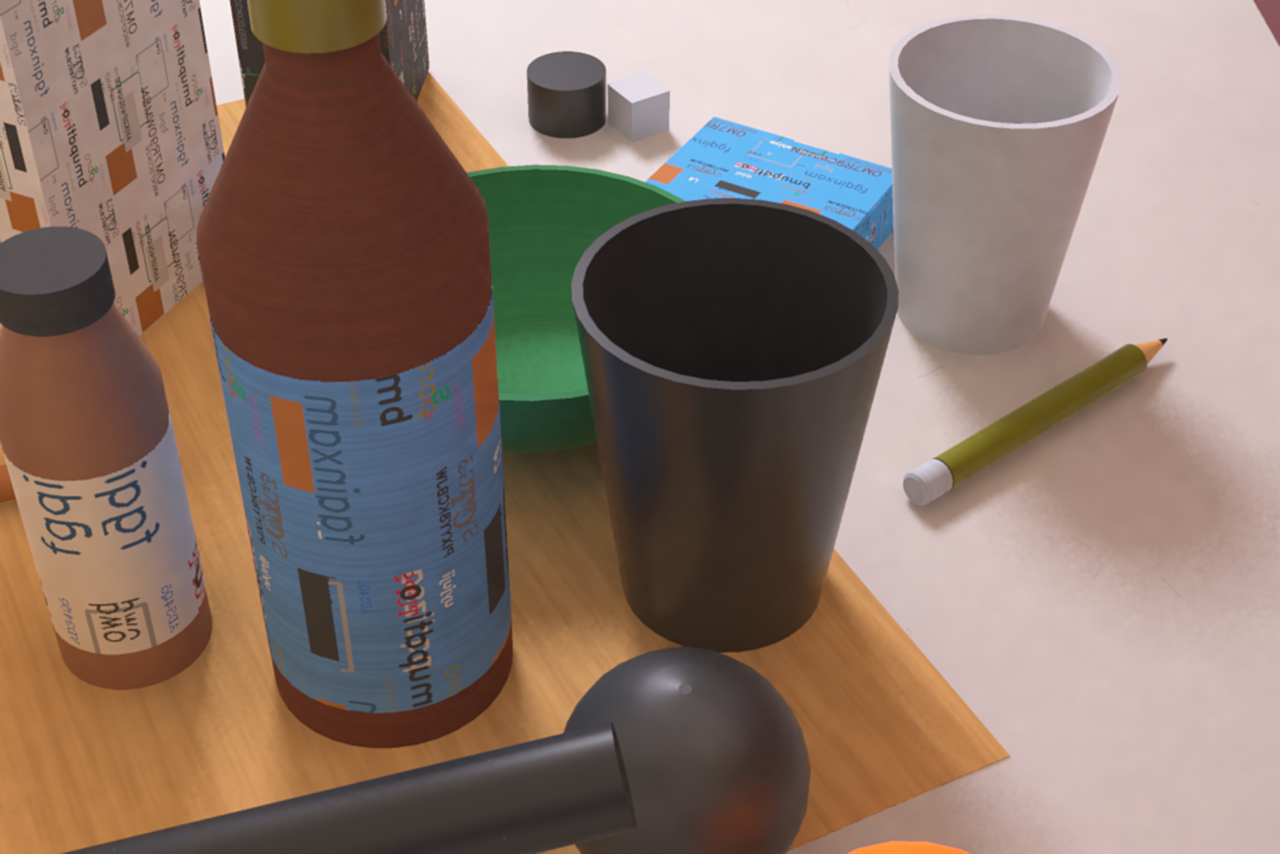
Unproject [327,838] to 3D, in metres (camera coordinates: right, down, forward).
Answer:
(-0.060, 0.079, 0.358)

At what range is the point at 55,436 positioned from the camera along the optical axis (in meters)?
0.477

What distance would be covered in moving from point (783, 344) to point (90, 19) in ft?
0.804

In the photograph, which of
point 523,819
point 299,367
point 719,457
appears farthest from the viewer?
point 719,457

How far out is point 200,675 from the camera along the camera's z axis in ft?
1.780

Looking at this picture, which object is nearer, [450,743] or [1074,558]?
[450,743]

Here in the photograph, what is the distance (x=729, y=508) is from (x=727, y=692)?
0.065 m

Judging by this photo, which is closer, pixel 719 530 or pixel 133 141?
pixel 719 530

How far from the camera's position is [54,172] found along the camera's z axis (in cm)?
59.9

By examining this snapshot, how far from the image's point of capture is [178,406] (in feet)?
2.091

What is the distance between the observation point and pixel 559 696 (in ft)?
1.761

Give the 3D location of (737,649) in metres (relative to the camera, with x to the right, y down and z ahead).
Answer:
(0.029, 0.066, 0.549)

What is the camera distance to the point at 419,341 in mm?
438

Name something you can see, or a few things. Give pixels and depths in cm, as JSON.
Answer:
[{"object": "cube", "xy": [638, 106], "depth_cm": 76.2}, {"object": "ball", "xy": [701, 755], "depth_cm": 44.3}]

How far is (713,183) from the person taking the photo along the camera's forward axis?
0.702m

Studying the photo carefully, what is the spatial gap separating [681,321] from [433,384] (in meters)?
0.123

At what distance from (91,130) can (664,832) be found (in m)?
0.316

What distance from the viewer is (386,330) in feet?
1.415
